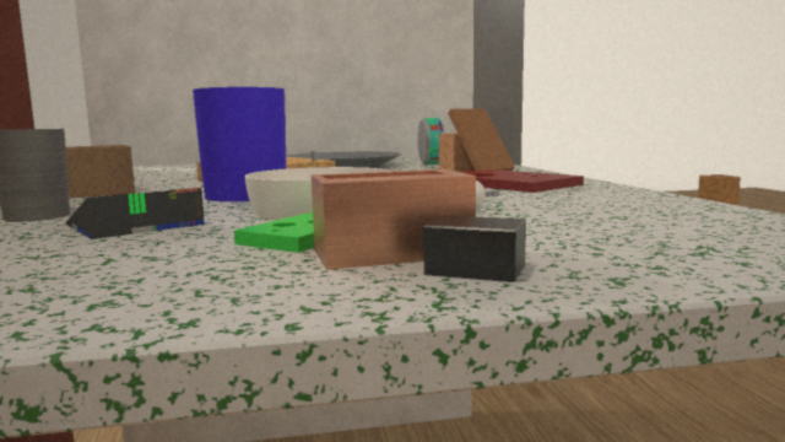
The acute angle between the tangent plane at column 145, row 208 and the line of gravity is 0 deg.
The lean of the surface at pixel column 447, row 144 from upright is 0 deg.
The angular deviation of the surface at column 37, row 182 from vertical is 3 deg.
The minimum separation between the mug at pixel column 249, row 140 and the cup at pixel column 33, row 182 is 0.125 m.
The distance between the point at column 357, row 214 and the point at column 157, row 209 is 0.207 m.
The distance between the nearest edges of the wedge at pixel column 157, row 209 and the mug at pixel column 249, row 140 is 0.073 m.
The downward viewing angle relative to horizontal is 10 deg.
